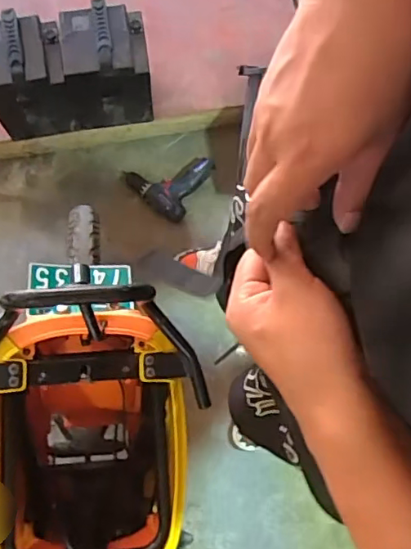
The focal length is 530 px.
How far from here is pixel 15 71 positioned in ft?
3.445

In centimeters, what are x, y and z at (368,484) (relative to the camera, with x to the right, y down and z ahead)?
(8.3, 10.6, 28.8)

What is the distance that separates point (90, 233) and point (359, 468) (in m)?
0.817

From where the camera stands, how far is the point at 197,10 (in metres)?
1.436

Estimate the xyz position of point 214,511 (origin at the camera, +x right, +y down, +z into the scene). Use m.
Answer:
(0.019, 0.532, 1.264)

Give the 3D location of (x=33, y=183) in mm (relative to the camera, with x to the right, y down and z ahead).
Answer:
(-456, -241, 1389)

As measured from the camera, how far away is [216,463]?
127.6 centimetres

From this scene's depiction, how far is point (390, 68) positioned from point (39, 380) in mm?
620

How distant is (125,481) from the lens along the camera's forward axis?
103.4 centimetres

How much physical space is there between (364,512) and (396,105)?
206 mm

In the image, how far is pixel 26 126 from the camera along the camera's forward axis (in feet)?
4.085

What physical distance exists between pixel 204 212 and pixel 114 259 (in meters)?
0.270

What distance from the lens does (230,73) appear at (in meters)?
1.338

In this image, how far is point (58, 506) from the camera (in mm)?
1007

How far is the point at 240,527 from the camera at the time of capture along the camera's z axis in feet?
4.159

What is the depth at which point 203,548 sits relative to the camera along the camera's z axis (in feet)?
4.087

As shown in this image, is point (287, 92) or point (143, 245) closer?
point (287, 92)

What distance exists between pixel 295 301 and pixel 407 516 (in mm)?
118

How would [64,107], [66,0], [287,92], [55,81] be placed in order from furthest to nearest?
[66,0] → [64,107] → [55,81] → [287,92]

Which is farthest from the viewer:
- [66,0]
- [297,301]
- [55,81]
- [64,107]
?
[66,0]

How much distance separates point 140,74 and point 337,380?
0.962 meters

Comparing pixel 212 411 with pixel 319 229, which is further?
pixel 212 411
